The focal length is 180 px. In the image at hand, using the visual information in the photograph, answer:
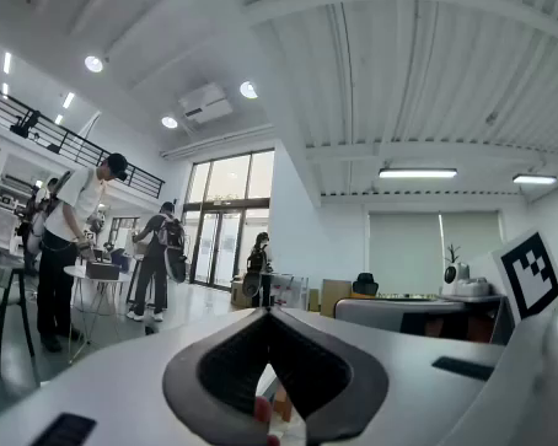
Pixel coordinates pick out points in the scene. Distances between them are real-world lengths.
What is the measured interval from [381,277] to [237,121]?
5.50 m

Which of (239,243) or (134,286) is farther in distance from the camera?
(239,243)

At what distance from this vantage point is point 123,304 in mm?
2050

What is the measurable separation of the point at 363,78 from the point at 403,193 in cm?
313.9

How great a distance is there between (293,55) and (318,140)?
1239 millimetres

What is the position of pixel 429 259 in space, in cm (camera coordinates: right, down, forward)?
(319.2, 78.8, 336.6)

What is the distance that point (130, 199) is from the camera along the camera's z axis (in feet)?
15.53

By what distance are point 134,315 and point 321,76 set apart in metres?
3.38

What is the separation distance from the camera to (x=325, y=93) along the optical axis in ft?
5.34

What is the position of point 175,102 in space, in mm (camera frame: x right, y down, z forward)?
(-2846, -3376, 4147)

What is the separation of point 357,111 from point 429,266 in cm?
350.1

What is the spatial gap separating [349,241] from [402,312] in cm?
395.7

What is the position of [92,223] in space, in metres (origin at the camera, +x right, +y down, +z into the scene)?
(-1.504, 0.010, 1.095)

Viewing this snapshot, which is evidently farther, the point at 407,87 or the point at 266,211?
the point at 266,211

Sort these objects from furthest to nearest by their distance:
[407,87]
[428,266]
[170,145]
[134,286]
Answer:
1. [170,145]
2. [428,266]
3. [134,286]
4. [407,87]

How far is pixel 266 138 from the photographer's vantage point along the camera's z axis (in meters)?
4.95

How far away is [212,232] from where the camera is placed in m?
5.11

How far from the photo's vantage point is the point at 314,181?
3.28 metres

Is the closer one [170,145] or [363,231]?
[363,231]

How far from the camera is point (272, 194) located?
4.50 metres

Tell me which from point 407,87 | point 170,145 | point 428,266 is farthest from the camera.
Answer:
point 170,145

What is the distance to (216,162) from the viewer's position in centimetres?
570.9

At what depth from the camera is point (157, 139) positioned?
5202mm
